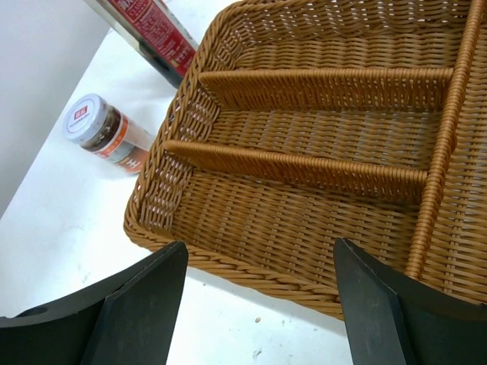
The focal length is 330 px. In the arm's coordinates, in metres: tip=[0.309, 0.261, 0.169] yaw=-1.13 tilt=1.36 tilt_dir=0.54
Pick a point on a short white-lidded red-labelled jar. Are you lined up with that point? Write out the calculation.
Short white-lidded red-labelled jar: at (94, 125)
Where the gripper would land, going straight down: (320, 286)
Offset right in the picture ≈ -0.231 m
Offset up in the picture ≈ 0.194 m
Picture right, in the arm's axes = (cos(yaw), sin(yaw)) = (cos(-1.13), sin(-1.13)) = (0.427, -0.904)
Picture up, in the arm's axes = (-sin(yaw), cos(yaw)) = (0.904, 0.427)
Move = offset right × picture right + offset up × picture up = -0.231 × (0.427, -0.904) + 0.194 × (0.904, 0.427) = (0.077, 0.292) m
New position = tip + move = (0.309, 0.261) + (0.077, 0.292) = (0.386, 0.553) m
Distance to move = √(0.077² + 0.292²) = 0.302 m
Lined up (within 0.02 m)? 0.302 ≥ 0.02, so no
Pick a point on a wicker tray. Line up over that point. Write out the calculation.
Wicker tray: at (318, 115)
Where the gripper would land, going straight down: (320, 286)
Offset right in the picture ≈ -0.001 m
Offset up in the picture ≈ 0.181 m
Picture right, in the arm's axes = (cos(yaw), sin(yaw)) = (cos(-1.13), sin(-1.13)) = (0.427, -0.904)
Picture up, in the arm's axes = (-sin(yaw), cos(yaw)) = (0.904, 0.427)
Move = offset right × picture right + offset up × picture up = -0.001 × (0.427, -0.904) + 0.181 × (0.904, 0.427) = (0.163, 0.078) m
New position = tip + move = (0.309, 0.261) + (0.163, 0.078) = (0.472, 0.339) m
Distance to move = √(0.163² + 0.078²) = 0.181 m
Already lined up (within 0.02 m)? 0.181 ≥ 0.02, so no
